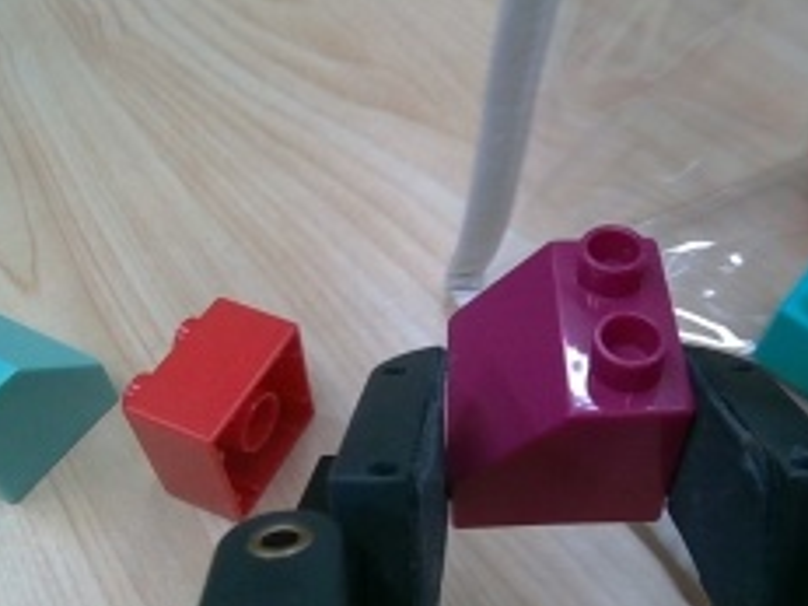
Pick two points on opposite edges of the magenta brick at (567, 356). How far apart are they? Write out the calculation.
True span ≈ 3.6 cm
Edge pixels: (563, 244), (573, 521)
Apparent span = sqrt((573 - 563)^2 + (521 - 244)^2) = 277 px
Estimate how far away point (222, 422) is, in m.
0.138
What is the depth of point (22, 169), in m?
0.222
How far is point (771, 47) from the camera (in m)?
0.300
